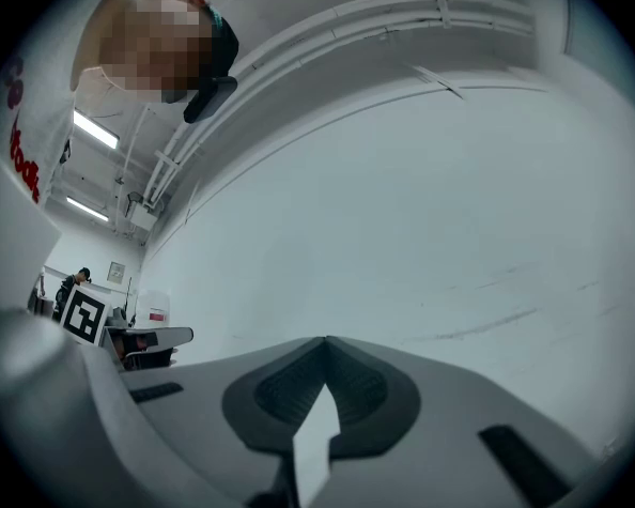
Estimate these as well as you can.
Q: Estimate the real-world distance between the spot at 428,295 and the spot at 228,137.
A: 251.0 centimeters
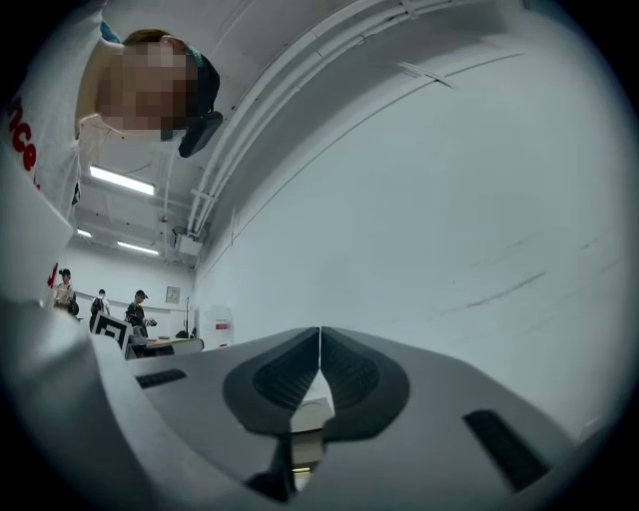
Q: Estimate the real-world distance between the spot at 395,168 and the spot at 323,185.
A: 21.4 centimeters
